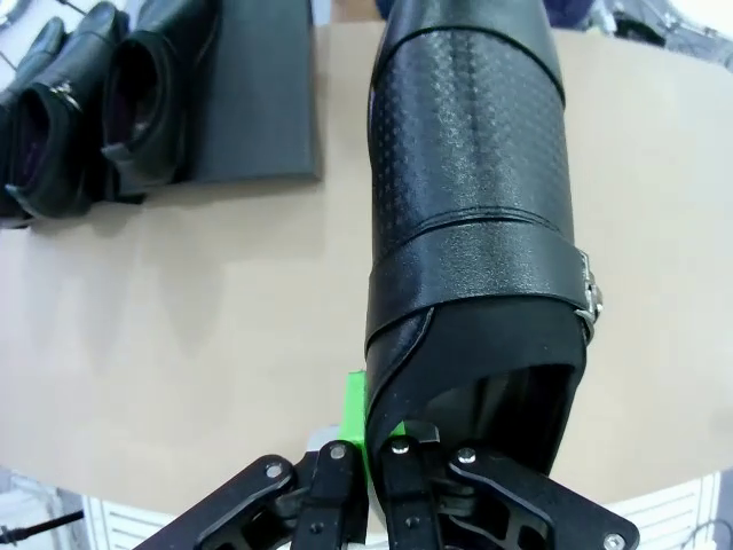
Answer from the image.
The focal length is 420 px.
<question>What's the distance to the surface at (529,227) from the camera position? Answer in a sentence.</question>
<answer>The surface at (529,227) is at a depth of 103 mm.</answer>
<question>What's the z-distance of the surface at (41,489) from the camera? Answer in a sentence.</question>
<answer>The camera is separated from the surface at (41,489) by 1167 mm.</answer>
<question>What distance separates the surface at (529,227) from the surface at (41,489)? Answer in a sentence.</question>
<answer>The 3D distance between the surface at (529,227) and the surface at (41,489) comes to 1965 mm.</answer>
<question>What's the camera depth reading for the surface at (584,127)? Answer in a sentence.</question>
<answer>In camera coordinates, the surface at (584,127) has a depth of 428 mm.</answer>
